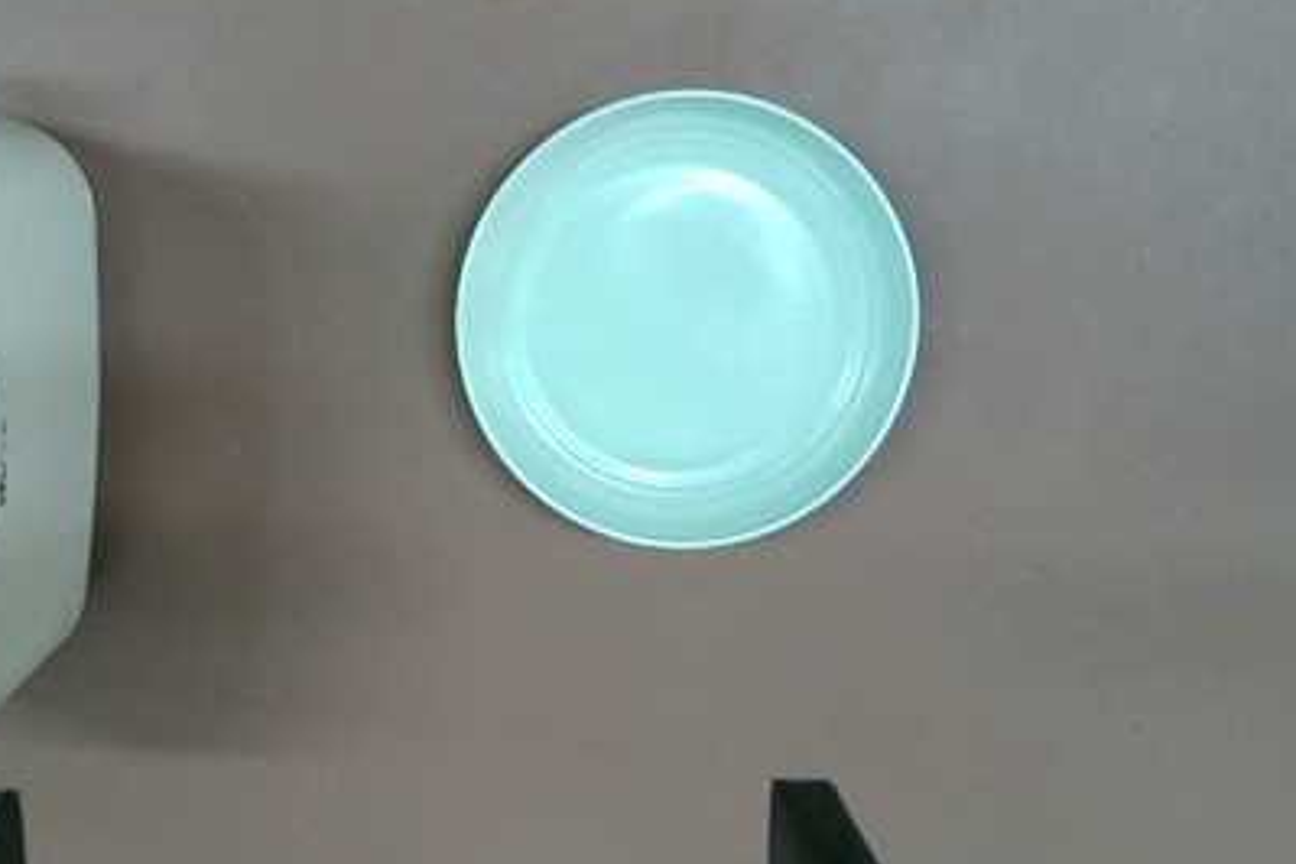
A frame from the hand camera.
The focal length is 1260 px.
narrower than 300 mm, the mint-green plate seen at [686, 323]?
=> yes
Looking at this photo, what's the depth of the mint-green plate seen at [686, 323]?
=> About 55.7 cm.
